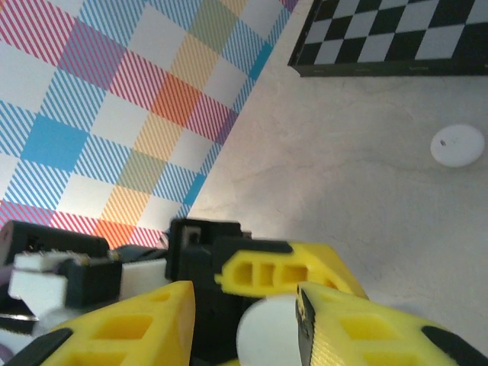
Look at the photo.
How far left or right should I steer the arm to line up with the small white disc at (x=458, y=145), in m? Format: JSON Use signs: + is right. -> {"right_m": 0.235}
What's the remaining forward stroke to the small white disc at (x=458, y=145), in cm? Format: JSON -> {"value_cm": 24.2}
